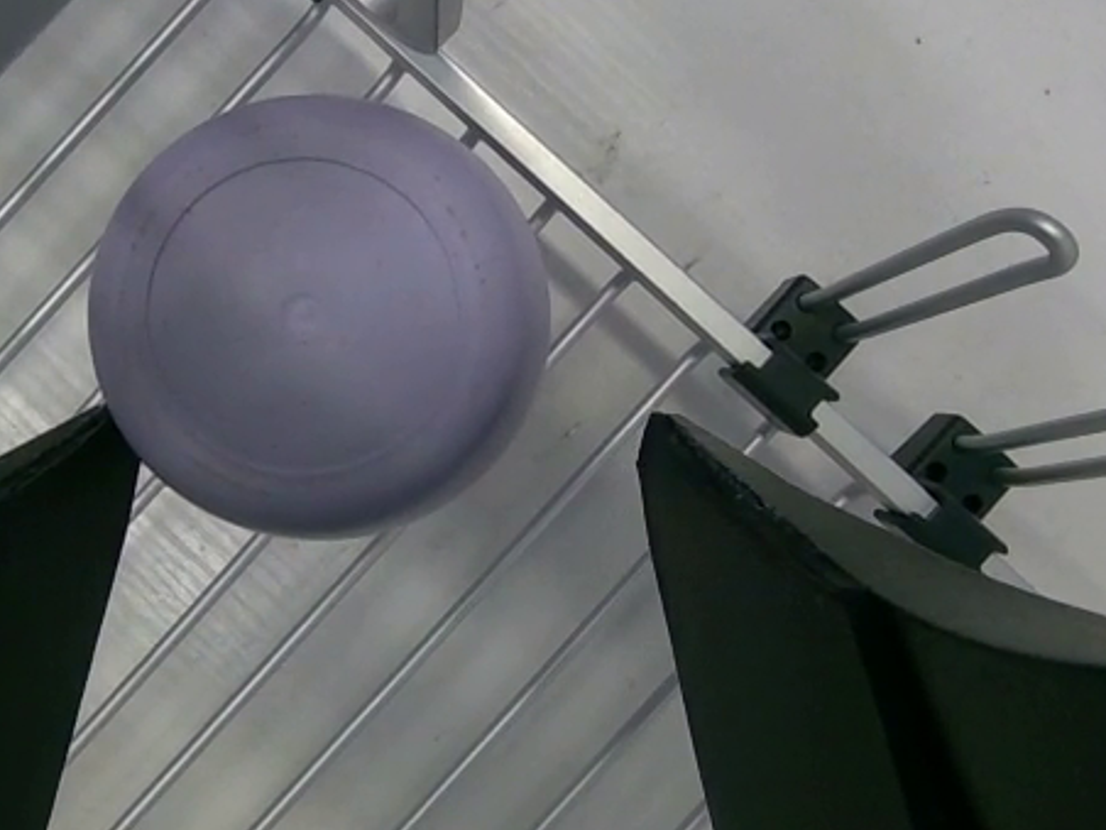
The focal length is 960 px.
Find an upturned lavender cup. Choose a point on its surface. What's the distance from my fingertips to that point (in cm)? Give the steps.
Where the fingertips would meet: pixel (386, 431), depth ≈ 14.9 cm
Upturned lavender cup: pixel (319, 312), depth ≈ 11.2 cm
Forward = object depth - fingertip depth = 11.2 - 14.9 = -3.7 cm
Right of the fingertips ≈ -0.6 cm
Down from the fingertips ≈ -1.8 cm
Distance = sqrt(forward^2 + right^2 + down^2) = sqrt((-3.7)^2 + (-0.6)^2 + (-1.8)^2) = 4.2 cm
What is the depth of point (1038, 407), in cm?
26.2
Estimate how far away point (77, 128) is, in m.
0.27
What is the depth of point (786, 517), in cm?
10.0
